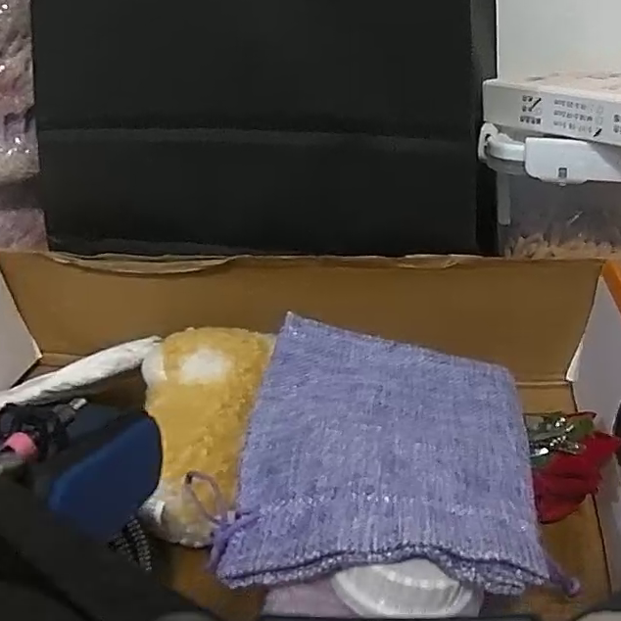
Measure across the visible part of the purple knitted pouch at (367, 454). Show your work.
Real span ≈ 9.3 cm
Endpoints: (241, 452), (530, 457)
Span in the image = √((530 − 241)² + (457 − 452)²) = 289 px
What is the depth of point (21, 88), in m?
0.387
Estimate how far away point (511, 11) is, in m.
0.410
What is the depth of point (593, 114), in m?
0.303
